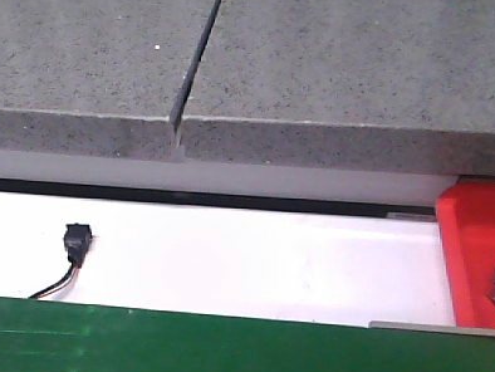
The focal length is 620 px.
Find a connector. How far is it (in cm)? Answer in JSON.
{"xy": [78, 233], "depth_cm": 51.1}
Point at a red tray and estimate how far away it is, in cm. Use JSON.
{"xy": [478, 213], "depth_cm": 49.2}
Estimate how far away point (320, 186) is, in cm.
51.9
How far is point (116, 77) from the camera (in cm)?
51.9
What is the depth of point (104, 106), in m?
0.491
